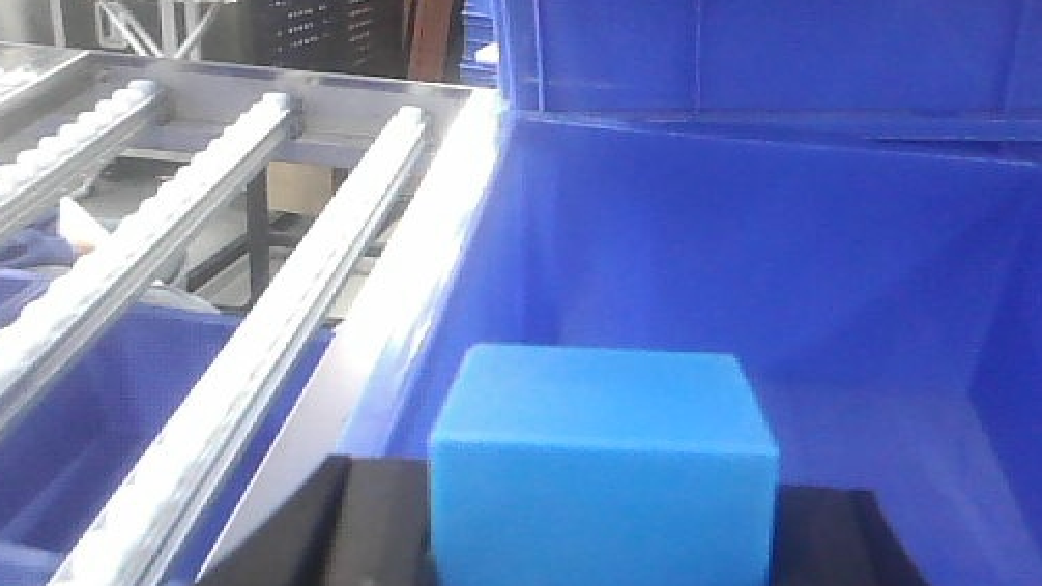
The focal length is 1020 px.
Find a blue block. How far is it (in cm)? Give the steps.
Location: (603, 477)
Opposite edges: (434, 538), (768, 551)
Size in the image = √((768 − 434)² + (551 − 538)²) = 334 px
True size ≈ 3.3 cm
Distance = focal length × true size / size in the image = 1020 × 3.3 / 334 = 10.1 cm
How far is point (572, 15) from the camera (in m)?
0.618
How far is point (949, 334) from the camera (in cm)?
67.1
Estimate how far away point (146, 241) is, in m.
0.823
